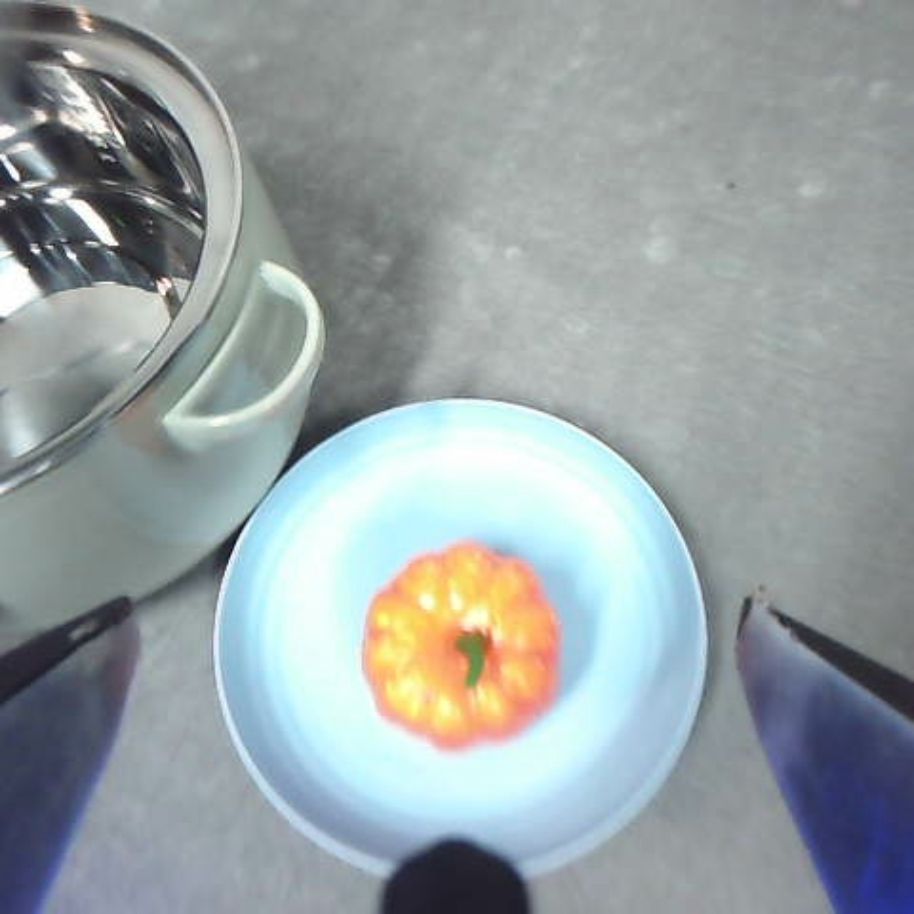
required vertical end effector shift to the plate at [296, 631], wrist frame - 13.5cm down
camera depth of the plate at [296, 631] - 37.4cm
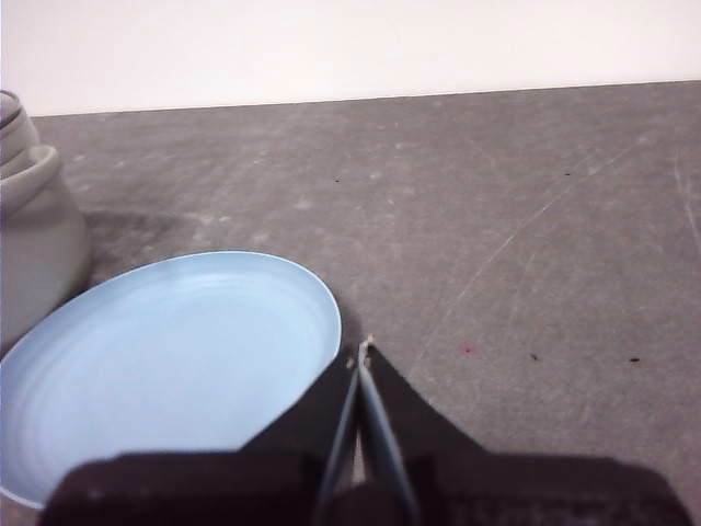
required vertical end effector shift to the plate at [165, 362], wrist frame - 9.7cm down
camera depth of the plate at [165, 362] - 30.8cm
